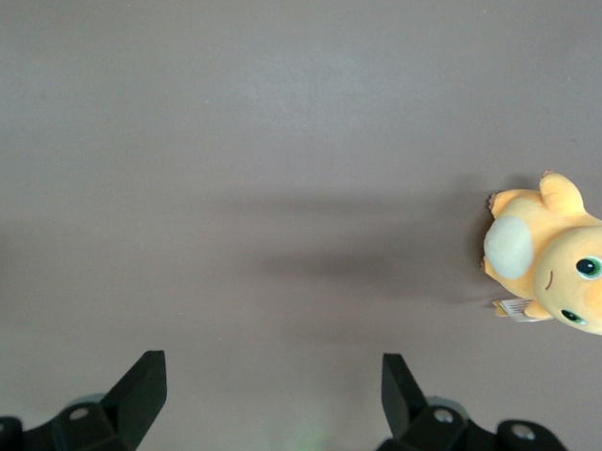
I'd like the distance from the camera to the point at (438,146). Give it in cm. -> The camera is 54.0 centimetres from the point at (438,146).
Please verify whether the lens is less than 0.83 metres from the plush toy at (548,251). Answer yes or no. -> Yes
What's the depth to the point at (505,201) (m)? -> Somewhere near 0.556 metres.
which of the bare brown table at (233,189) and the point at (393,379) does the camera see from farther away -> The bare brown table at (233,189) is the farther one.
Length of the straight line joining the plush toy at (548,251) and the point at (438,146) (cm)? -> Approximately 19.7 centimetres.
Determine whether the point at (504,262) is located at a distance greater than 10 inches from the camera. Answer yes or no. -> Yes
